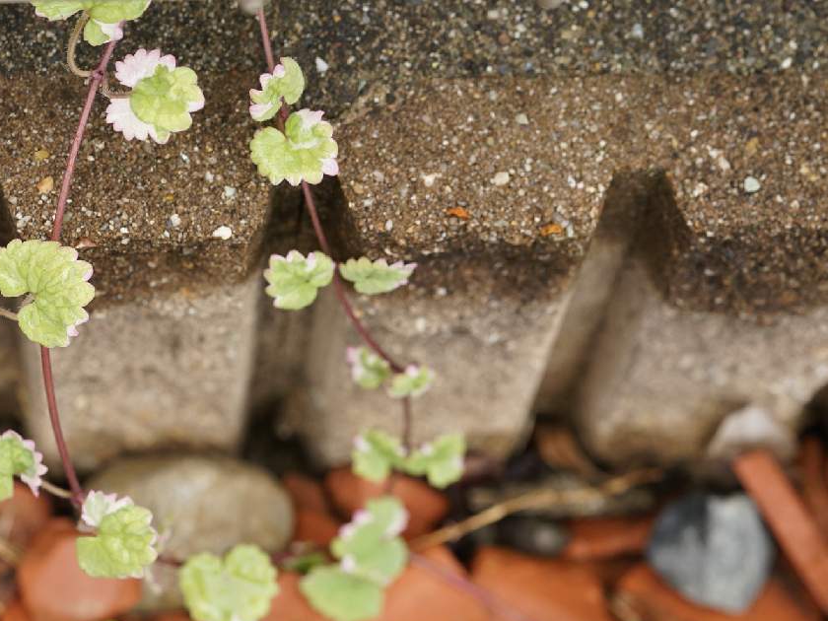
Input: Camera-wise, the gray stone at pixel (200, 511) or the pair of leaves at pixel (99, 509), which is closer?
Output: Looking at the gray stone at pixel (200, 511) and the pair of leaves at pixel (99, 509), what sits nearer the lens is the pair of leaves.
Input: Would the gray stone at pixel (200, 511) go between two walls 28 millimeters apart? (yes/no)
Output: no
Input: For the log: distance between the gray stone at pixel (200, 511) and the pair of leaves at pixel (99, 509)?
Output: The Euclidean distance from the gray stone at pixel (200, 511) to the pair of leaves at pixel (99, 509) measures 91 millimeters.
